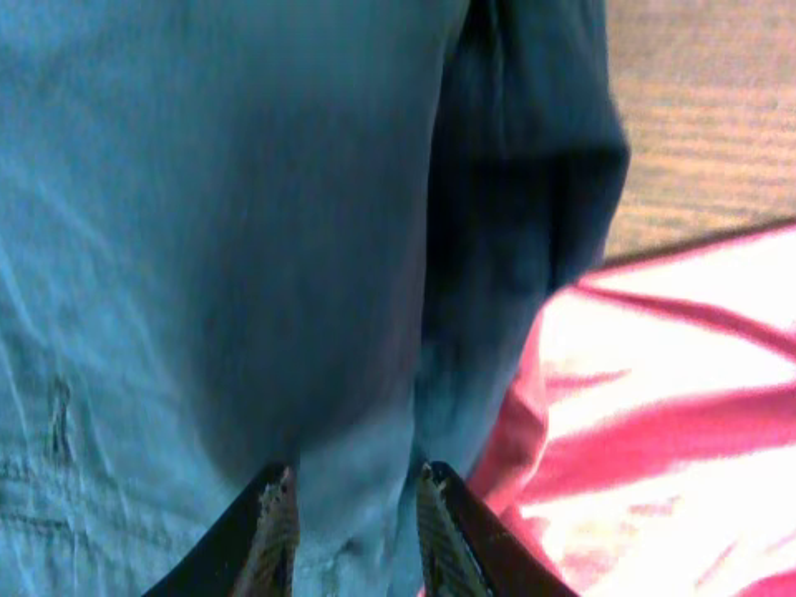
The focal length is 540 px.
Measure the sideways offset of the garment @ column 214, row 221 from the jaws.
4.5 cm to the left
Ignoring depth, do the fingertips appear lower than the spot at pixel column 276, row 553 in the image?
no
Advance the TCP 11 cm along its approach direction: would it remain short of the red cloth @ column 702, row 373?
no
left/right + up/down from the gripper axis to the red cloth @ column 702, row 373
12.2 cm to the right, 3.4 cm down
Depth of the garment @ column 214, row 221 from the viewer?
17.1 cm
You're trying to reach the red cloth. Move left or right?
right
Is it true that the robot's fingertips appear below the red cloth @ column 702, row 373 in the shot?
yes
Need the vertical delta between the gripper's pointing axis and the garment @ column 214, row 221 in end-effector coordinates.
1.9 cm up
